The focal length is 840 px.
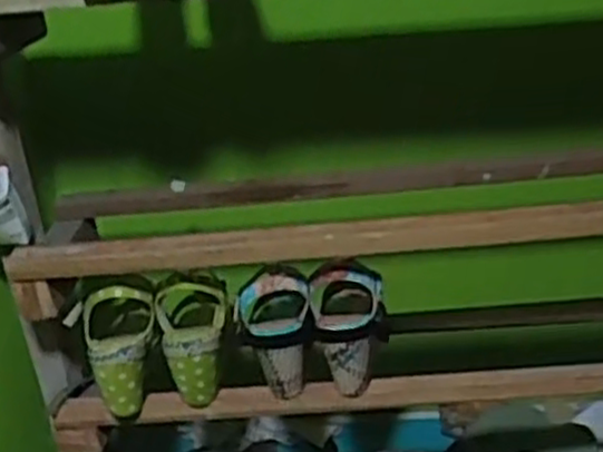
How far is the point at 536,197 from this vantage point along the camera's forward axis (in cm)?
105.9

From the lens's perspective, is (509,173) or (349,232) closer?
(349,232)

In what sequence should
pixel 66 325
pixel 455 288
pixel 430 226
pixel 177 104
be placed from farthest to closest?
pixel 177 104 > pixel 455 288 > pixel 66 325 > pixel 430 226

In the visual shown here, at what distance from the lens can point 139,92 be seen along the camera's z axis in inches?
47.66

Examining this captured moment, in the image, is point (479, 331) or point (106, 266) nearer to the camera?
point (106, 266)

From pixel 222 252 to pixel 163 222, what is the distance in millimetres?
228

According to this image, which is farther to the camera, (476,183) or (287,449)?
(287,449)

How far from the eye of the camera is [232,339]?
107.3 centimetres

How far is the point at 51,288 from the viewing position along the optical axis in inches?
36.41

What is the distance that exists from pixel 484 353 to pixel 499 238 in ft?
1.065

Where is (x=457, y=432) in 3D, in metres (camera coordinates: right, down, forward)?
(0.230, 0.305, 1.226)

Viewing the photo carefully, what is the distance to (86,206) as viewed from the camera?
3.545ft

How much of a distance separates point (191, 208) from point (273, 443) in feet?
1.451

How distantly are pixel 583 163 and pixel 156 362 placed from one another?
0.568 meters

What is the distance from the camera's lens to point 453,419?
121.7cm

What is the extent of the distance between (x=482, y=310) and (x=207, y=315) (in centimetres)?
37.1

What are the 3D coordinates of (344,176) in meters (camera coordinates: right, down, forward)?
(0.053, -0.060, 1.008)

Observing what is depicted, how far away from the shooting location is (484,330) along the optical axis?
1099 millimetres

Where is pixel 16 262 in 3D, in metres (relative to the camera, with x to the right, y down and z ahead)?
(-0.314, 0.040, 0.930)

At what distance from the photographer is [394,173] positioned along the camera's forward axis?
1.023m

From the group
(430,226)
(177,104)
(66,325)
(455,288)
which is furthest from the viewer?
(177,104)

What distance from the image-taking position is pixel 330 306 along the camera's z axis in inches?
42.77

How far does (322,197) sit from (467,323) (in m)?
0.264
